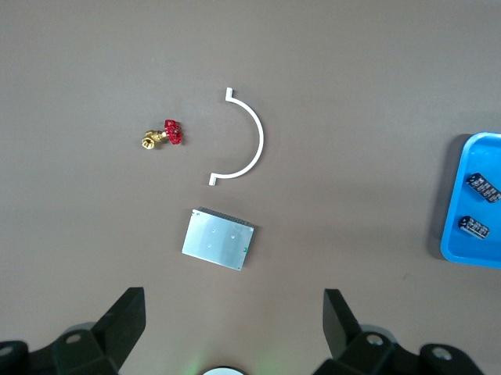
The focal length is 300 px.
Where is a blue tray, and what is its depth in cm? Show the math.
Pixel: (481, 156)
Edges: (470, 137), (470, 264)
Apparent size = 264 - 137 = 127 px
Actual size ≈ 25.2 cm
Distance = focal length * actual size / apparent size = 300 * 25.2 / 127 = 59.5 cm
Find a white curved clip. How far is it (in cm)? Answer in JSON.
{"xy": [214, 176], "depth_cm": 61.9}
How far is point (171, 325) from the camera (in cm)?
70.1
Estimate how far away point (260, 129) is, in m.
0.603
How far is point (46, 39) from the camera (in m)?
0.618
